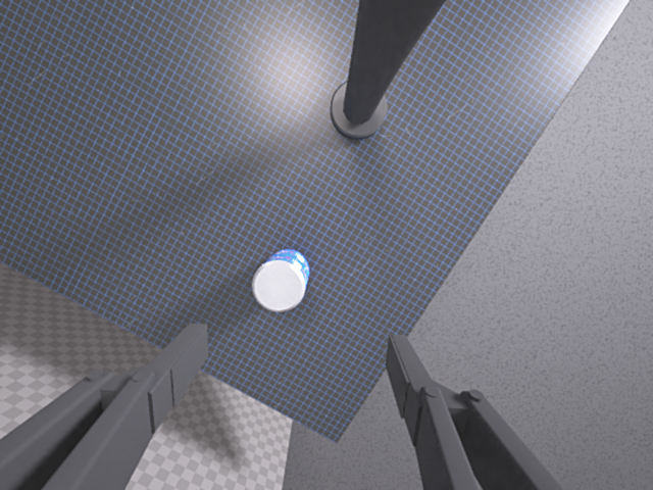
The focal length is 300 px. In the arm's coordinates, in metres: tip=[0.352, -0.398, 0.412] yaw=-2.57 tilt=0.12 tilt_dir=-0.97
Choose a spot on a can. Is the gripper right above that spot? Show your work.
Can: at (281, 281)
Spot straight below the gripper: (317, 244)
Offset right in the image ≈ -0.045 m
Offset up in the image ≈ -0.041 m
Image right, in the arm's axes = (cos(yaw), sin(yaw)) = (cos(-2.57), sin(-2.57)) = (-0.841, -0.541)
Image up, in the arm's axes = (-sin(yaw), cos(yaw)) = (0.541, -0.841)
Move = offset right * image right + offset up * image up = -0.045 * (-0.841, -0.541) + (-0.041) * (0.541, -0.841) = (0.016, 0.059) m
Target = tip + move = (0.352, -0.398) + (0.016, 0.059) = (0.368, -0.339) m
Length of the move = sqrt(0.016^2 + 0.059^2) = 0.061 m
Lined up (within 0.02 m)? 0.061 >= 0.02, so no
